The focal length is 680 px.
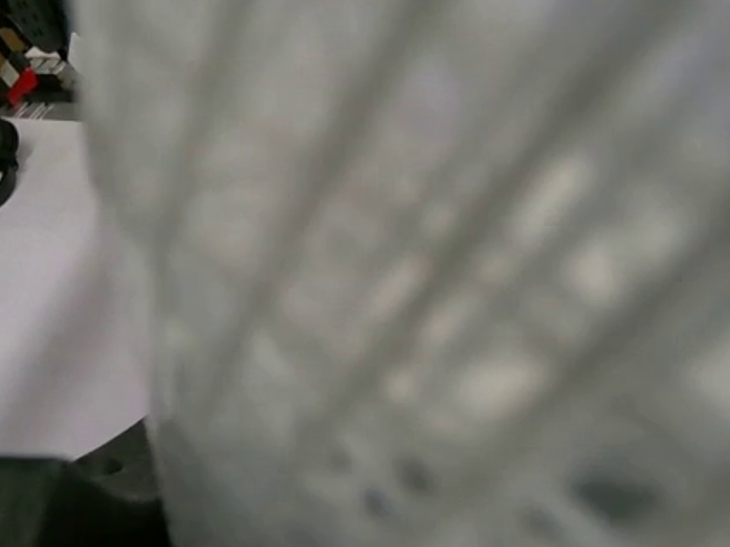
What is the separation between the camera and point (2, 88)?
1.00m

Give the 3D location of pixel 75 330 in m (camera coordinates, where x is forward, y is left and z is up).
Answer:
(0.666, 0.297, -0.058)

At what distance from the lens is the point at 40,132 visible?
926mm

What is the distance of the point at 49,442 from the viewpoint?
0.57 meters

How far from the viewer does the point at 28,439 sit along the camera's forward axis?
1.889 ft

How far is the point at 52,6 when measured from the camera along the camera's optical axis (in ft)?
1.71

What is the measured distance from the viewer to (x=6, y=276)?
2.394 ft

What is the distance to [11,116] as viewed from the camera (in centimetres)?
95.6

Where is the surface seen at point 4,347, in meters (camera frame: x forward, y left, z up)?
(0.655, 0.367, -0.076)

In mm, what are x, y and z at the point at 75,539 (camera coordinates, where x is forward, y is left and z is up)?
(45, 20, -19)

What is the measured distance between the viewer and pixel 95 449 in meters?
0.08

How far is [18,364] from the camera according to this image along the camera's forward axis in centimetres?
63.9
